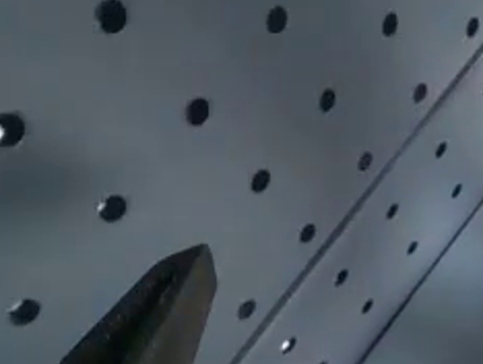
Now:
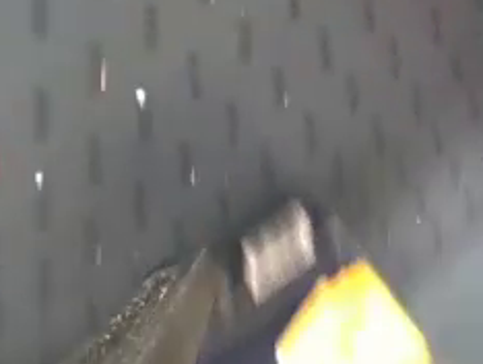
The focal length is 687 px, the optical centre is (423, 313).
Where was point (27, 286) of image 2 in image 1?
out of view
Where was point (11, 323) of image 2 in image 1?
out of view
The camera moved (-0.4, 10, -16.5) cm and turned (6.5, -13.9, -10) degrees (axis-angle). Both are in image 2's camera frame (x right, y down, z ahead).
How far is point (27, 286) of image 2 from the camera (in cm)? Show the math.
Same point in image 1: out of view, so can't triangulate
Depth by eye ≈ 26.9 cm
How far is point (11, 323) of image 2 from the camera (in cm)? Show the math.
Same point in image 1: out of view, so can't triangulate
Depth by eye ≈ 27.4 cm
